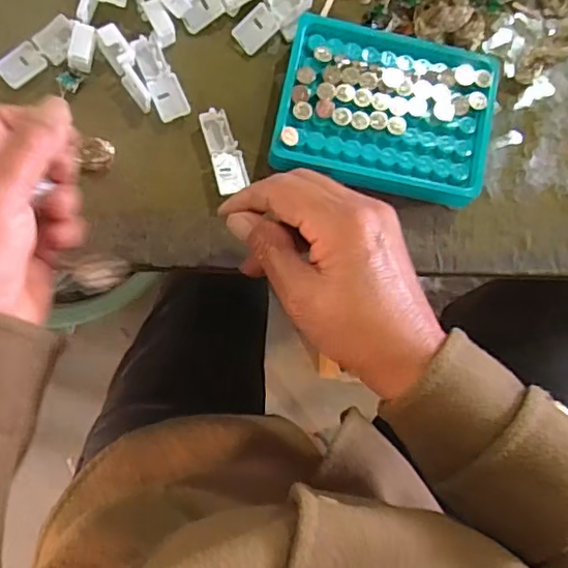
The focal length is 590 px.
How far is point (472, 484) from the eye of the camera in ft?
0.913

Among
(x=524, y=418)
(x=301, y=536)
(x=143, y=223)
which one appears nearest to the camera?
(x=301, y=536)

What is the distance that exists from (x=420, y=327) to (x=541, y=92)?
214mm

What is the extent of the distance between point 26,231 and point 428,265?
0.243m

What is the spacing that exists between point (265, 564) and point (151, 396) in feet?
1.076

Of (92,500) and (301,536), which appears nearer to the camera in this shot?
(301,536)

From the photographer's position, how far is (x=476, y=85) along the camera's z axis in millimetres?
377

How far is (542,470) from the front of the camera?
0.261m

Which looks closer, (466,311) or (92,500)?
(92,500)

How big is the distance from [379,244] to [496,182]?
0.520 feet

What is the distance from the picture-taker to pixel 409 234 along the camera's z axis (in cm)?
38.8

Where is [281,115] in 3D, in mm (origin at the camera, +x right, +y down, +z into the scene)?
(-2, -103, 362)

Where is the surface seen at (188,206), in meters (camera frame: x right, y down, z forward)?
(-0.060, -0.049, 0.367)

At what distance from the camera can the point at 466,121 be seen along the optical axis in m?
0.376

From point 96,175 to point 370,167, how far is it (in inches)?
6.71

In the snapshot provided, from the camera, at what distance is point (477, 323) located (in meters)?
0.507

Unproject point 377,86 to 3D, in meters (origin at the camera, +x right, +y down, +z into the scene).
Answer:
(0.057, -0.121, 0.369)

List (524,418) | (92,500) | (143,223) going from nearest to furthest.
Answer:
(524,418) → (143,223) → (92,500)

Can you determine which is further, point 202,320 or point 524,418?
point 202,320

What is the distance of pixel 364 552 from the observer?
0.246m

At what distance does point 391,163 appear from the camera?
369 millimetres

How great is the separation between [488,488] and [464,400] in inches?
1.68

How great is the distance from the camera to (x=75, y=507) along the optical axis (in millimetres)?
462
